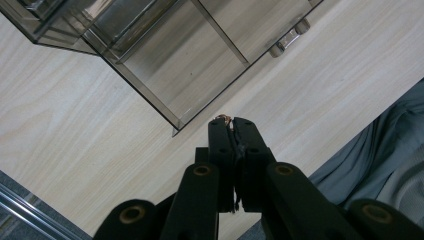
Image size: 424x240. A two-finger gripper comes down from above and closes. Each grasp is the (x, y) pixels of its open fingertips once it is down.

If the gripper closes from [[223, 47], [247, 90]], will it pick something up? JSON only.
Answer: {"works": false, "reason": "misses"}

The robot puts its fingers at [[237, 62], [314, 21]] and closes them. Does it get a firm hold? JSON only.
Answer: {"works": true}

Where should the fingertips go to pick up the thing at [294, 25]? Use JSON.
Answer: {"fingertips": [[263, 26], [288, 57]]}

